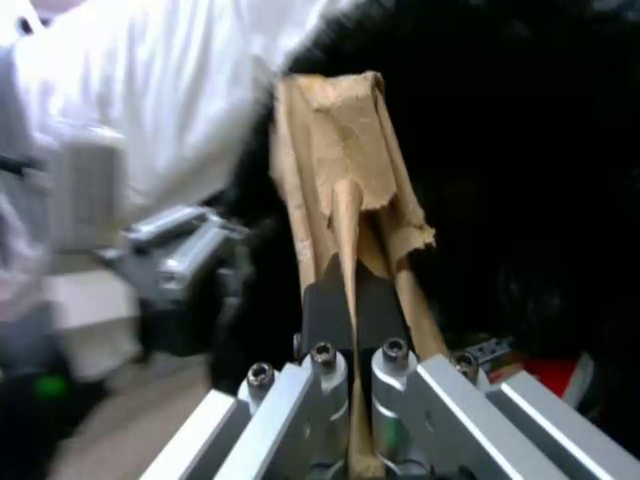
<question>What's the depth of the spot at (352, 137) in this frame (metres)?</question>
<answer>0.142</answer>
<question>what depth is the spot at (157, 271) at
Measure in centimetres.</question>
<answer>17.6</answer>
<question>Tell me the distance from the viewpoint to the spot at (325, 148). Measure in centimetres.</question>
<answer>14.4</answer>
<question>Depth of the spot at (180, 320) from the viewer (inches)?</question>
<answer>6.9</answer>
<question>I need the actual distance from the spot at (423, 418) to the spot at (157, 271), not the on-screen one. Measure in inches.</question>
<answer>5.9</answer>
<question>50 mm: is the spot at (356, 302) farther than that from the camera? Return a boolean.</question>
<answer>true</answer>
